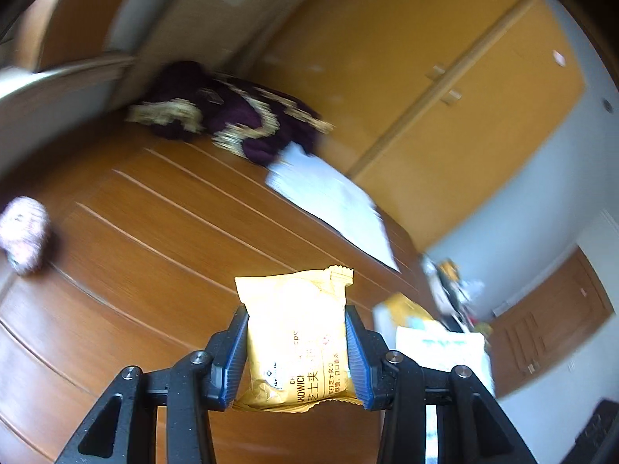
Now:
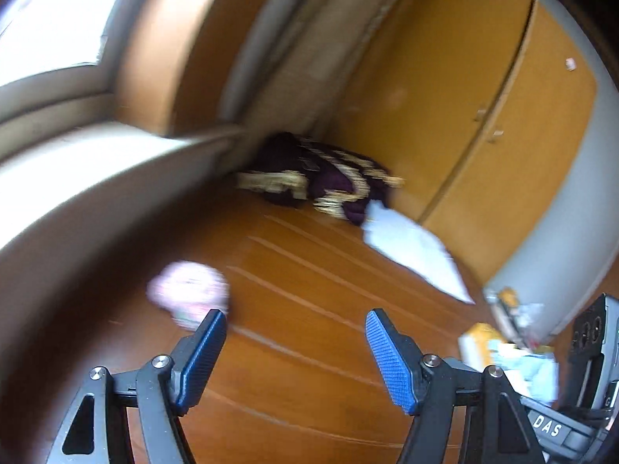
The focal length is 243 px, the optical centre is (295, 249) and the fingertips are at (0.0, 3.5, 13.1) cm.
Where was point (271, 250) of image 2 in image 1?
[132, 185]
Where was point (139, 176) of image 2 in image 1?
out of view
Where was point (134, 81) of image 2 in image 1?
out of view
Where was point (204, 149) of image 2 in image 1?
[82, 81]
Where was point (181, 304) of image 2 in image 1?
[9, 243]
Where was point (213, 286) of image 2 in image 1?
[31, 222]
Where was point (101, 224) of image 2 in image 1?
out of view
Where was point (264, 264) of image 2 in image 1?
[115, 200]
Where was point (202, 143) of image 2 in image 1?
[74, 72]
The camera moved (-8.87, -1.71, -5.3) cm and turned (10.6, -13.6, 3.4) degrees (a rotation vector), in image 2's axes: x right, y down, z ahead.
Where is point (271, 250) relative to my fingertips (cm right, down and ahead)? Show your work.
Match in image 1: (132, 185)
Lens distortion: too large to triangulate
Depth by eye ~ 29.4 cm
Right of the camera = (x - centre x) * depth / focal length = (271 - 295) * 29.4 / 243 = -2.9 cm
Down from the camera = (y - centre y) * depth / focal length = (250 - 249) * 29.4 / 243 = 0.1 cm
Offset = (right, down, depth) - fingertips = (-2.9, 0.1, 29.4) - (0.0, 3.5, 13.1) = (-2.9, -3.4, 16.3) cm
Would closing now pinch that exact spot? no
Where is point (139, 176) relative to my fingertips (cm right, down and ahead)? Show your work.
Match in image 1: out of view, so can't triangulate
Depth by eye ~ 17.1 cm
Right of the camera ~ -13.5 cm
Down from the camera ~ -6.4 cm
Offset = (right, down, depth) - fingertips = (-13.5, -6.4, 17.1) - (0.0, 3.5, 13.1) = (-13.5, -9.9, 4.0) cm
Would closing now pinch that exact spot? no
